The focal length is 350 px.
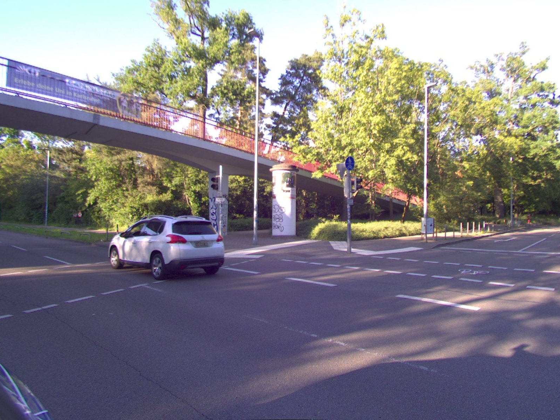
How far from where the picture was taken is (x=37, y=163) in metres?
51.4

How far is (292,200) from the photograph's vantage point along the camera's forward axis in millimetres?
19498

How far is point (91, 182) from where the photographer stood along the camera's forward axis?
1298 inches

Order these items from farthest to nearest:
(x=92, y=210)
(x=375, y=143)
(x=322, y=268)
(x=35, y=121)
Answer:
(x=92, y=210) > (x=375, y=143) > (x=35, y=121) > (x=322, y=268)

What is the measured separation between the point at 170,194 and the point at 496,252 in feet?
89.1

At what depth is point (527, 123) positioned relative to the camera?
1636 inches

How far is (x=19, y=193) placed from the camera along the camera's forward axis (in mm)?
45472

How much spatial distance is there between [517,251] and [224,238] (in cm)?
1388

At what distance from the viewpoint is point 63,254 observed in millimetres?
14300

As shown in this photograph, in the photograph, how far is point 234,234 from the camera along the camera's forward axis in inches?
308

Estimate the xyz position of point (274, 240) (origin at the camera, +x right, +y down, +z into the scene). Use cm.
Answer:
(-26, 165, 1919)

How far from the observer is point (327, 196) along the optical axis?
35.2 metres

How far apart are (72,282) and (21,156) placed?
55704 mm

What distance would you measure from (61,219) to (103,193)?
15371 mm

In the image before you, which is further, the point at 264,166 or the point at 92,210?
the point at 92,210

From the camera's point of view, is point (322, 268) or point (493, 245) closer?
point (322, 268)

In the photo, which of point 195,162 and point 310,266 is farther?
point 195,162

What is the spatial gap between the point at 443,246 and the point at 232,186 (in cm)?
1784

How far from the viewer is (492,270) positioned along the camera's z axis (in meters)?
10.1

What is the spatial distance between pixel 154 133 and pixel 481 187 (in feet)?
107

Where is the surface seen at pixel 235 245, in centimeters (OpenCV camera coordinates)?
(-98, 76, 779)

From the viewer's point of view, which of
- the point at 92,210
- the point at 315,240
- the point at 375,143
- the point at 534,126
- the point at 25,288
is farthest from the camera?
the point at 534,126

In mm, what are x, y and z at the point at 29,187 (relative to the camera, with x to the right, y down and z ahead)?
(-30372, -2715, 43176)
